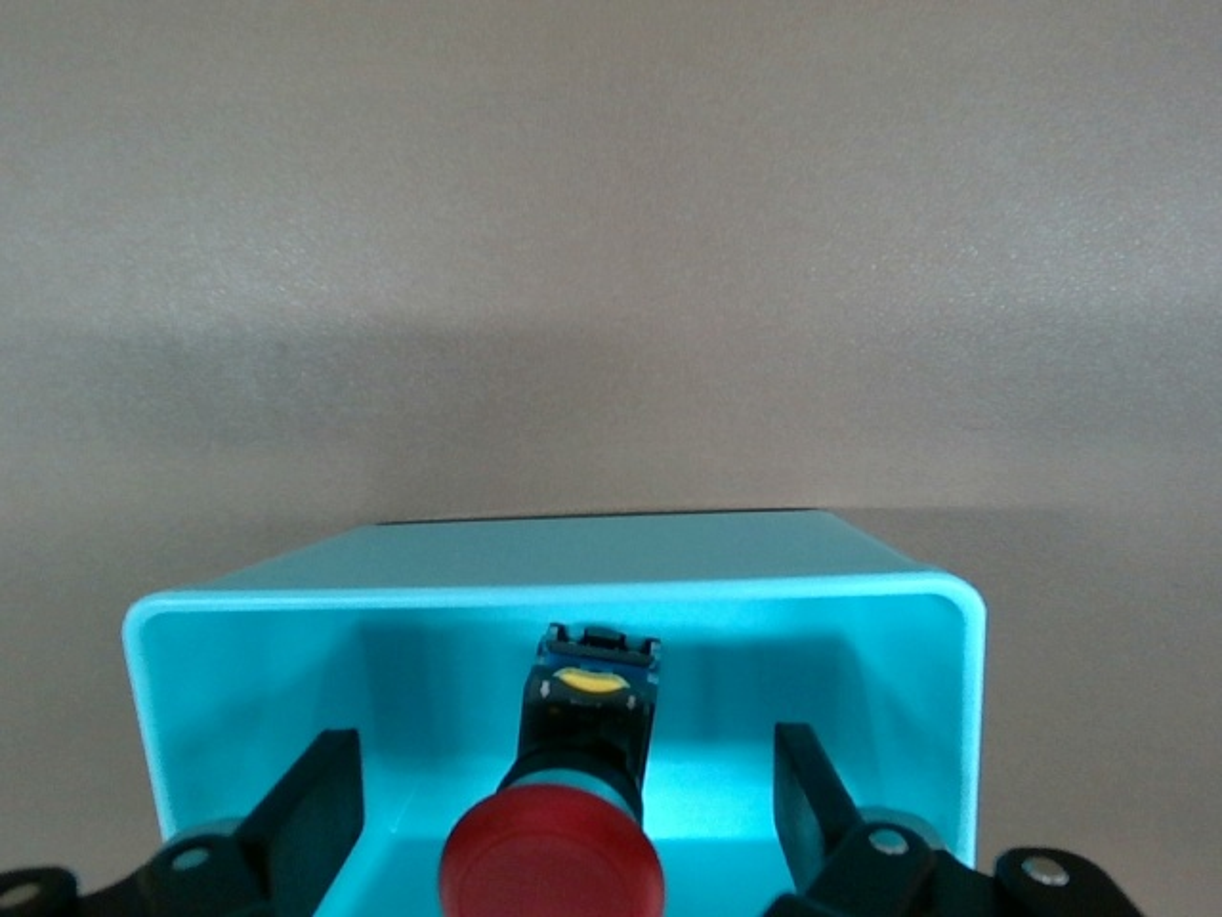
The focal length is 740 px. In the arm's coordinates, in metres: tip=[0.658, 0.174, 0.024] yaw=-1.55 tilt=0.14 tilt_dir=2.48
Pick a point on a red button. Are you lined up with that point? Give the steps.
Red button: pixel (554, 870)
Going straight down, the gripper lands at: (588, 679)
Error right in the picture: about 0.005 m, ignoring height (the point only appears left of the landing spot because of the viewpoint)
Error up in the picture: about 0.009 m, ignoring height (the point only appears below the landing spot because of the viewpoint)
Picture right, in the arm's axes = (cos(yaw), sin(yaw)) = (cos(-1.55), sin(-1.55)) = (0.021, -1.000)
Picture up, in the arm's axes = (-sin(yaw), cos(yaw)) = (1.000, 0.021)
Move = error right * picture right + error up * picture up = 0.005 * (0.021, -1.000) + 0.009 * (1.000, 0.021) = (0.009, -0.005) m
Target = tip + move = (0.658, 0.174) + (0.009, -0.005) = (0.667, 0.169) m
Distance to move = sqrt(0.009^2 + (-0.005)^2) = 0.010 m
Lined up (within 0.02 m)? 0.010 < 0.02, so yes
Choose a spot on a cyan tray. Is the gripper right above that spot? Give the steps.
Cyan tray: pixel (917, 631)
Going straight down, the gripper lands at: (588, 679)
Error right in the picture: about 0.068 m
Error up in the picture: about 0.035 m
Picture right, in the arm's axes = (cos(yaw), sin(yaw)) = (cos(-1.55), sin(-1.55)) = (0.021, -1.000)
Picture up, in the arm's axes = (-sin(yaw), cos(yaw)) = (1.000, 0.021)
Move = error right * picture right + error up * picture up = 0.068 * (0.021, -1.000) + 0.035 * (1.000, 0.021) = (0.036, -0.067) m
Target = tip + move = (0.658, 0.174) + (0.036, -0.067) = (0.694, 0.107) m
Distance to move = sqrt(0.036^2 + (-0.067)^2) = 0.076 m
Lined up (within 0.02 m)? 0.076 >= 0.02, so no
